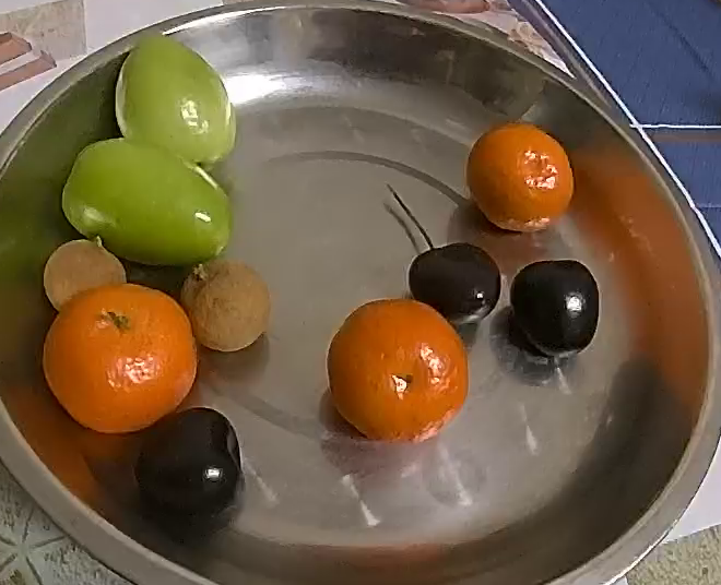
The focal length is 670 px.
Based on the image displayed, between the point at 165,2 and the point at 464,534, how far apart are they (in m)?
0.275

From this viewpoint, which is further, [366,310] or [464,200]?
[464,200]

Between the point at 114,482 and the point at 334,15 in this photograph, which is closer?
the point at 114,482

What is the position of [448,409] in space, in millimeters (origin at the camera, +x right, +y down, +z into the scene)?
(23, 29, 168)

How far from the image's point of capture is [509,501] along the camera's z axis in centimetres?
17.9

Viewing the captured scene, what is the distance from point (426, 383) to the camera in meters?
0.165

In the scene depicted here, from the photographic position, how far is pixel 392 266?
0.726 feet

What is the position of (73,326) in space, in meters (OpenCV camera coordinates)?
(-0.070, 0.007, 0.155)

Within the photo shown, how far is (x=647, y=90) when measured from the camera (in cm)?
31.6

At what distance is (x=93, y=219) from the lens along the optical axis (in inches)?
7.33

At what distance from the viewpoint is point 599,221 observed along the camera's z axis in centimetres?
23.7

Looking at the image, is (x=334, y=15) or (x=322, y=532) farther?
(x=334, y=15)

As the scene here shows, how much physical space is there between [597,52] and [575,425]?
8.72 inches

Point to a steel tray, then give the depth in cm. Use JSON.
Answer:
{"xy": [575, 123], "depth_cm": 24.4}

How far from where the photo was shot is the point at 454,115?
0.263 meters

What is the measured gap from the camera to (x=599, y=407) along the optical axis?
199 mm

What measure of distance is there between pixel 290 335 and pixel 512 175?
0.091 meters

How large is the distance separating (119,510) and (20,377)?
4.6 cm
